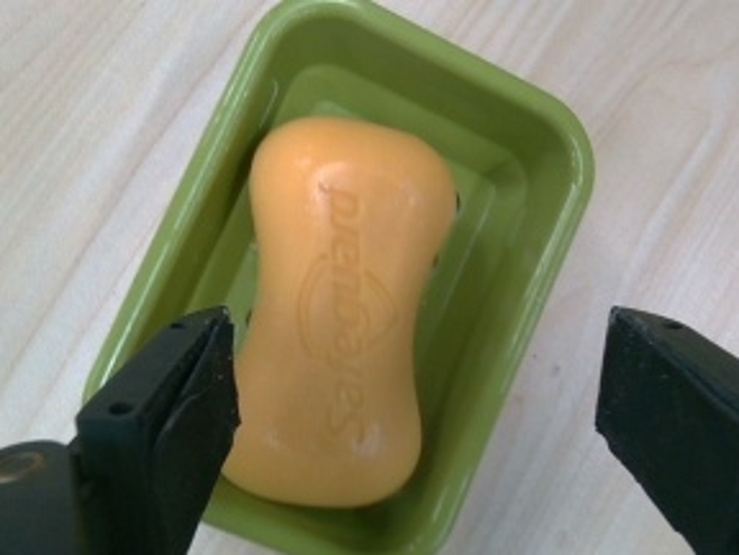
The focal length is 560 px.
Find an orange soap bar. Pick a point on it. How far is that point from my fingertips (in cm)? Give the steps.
Where the fingertips would meet: at (409, 345), depth ≈ 11.4 cm
Orange soap bar: at (339, 325), depth ≈ 12.4 cm
Ahead = object depth − fingertip depth = 12.4 − 11.4 = 1.0 cm
Right of the fingertips ≈ -1.4 cm
Down from the fingertips ≈ -0.4 cm
Total distance = √(ahead² + right² + down²) = √(1.0² + (-1.4)² + (-0.4)²) = 1.8 cm
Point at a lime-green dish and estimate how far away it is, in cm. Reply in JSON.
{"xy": [529, 193], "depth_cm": 15.5}
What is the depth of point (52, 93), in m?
0.156
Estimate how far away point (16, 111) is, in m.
0.154
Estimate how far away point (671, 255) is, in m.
0.182
